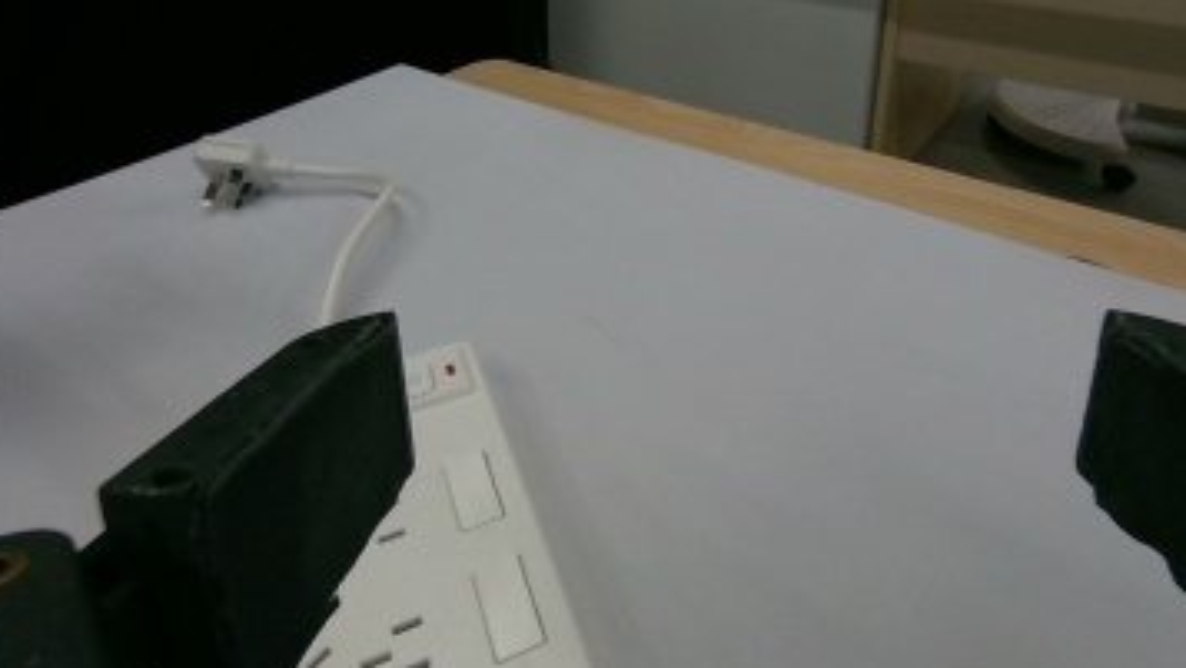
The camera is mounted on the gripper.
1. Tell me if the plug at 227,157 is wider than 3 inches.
Nope.
